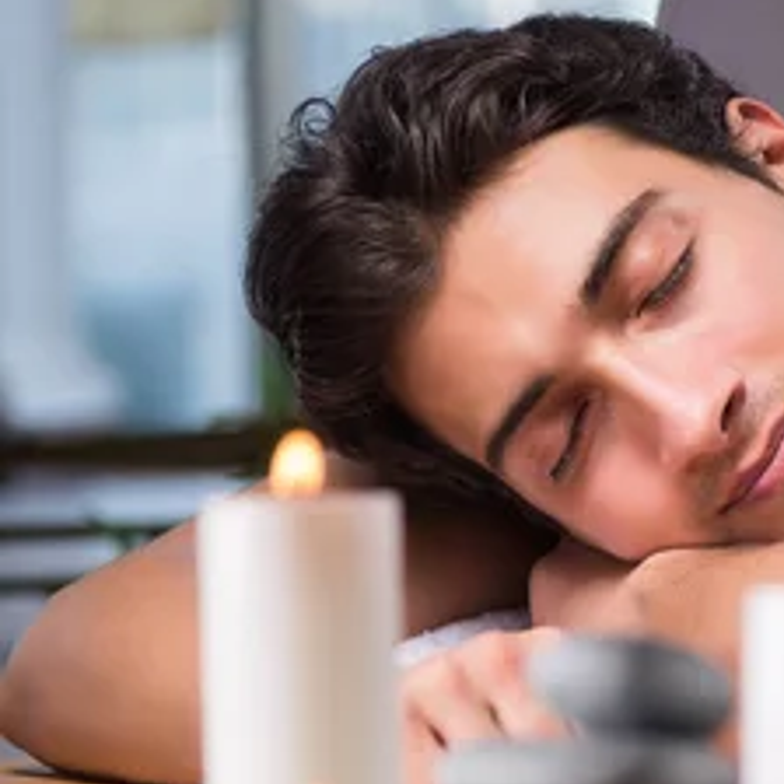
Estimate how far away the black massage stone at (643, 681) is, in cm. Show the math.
Edges: (532, 682), (732, 691)
Actual size ≈ 6.1 cm
Size in pixels = √((732 - 532)² + (691 - 682)²) = 200 px
Focal length ≈ 5970 px
Distance = focal length · actual size / size in pixels = 5970 · 6.1 / 200 = 182.1 cm
